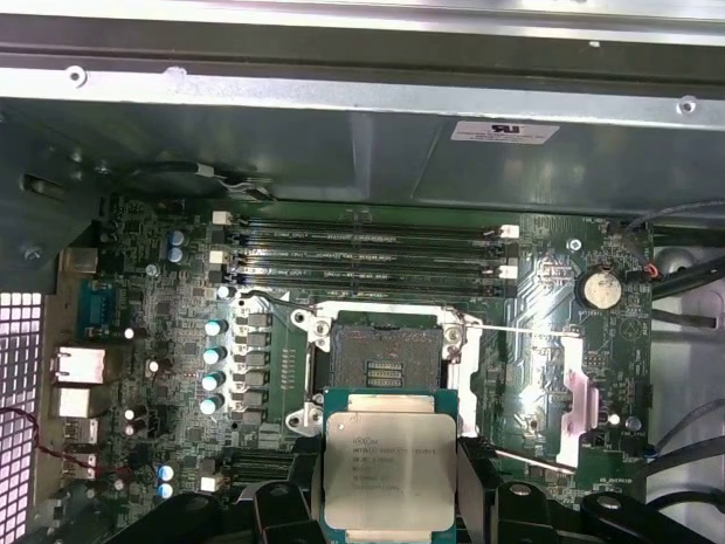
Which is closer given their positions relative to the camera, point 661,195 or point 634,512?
point 634,512

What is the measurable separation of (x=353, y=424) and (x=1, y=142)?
146mm

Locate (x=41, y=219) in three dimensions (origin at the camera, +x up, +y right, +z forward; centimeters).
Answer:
(2.1, -12.6, 18.0)

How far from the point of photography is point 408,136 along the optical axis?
149mm

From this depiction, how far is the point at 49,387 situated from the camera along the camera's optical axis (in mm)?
221

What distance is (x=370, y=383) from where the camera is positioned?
0.809 feet

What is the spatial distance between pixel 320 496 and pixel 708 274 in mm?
246

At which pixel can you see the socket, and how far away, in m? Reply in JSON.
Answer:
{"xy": [381, 363], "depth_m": 0.247}

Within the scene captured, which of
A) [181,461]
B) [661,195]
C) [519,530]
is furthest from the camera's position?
[181,461]

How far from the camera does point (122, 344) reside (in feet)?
0.792

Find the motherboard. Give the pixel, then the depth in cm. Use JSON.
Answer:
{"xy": [166, 342], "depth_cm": 25.1}

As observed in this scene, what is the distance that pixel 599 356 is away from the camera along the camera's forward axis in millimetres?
249

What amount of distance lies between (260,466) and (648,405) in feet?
0.685

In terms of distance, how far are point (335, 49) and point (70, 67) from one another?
60 millimetres

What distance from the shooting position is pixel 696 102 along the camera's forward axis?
0.340ft

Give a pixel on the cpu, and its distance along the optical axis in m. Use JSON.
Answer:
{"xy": [389, 470], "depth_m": 0.145}

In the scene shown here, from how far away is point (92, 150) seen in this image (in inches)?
7.09

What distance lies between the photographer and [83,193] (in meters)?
0.199

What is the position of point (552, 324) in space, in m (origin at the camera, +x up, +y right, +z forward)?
(-0.029, 0.103, 0.250)
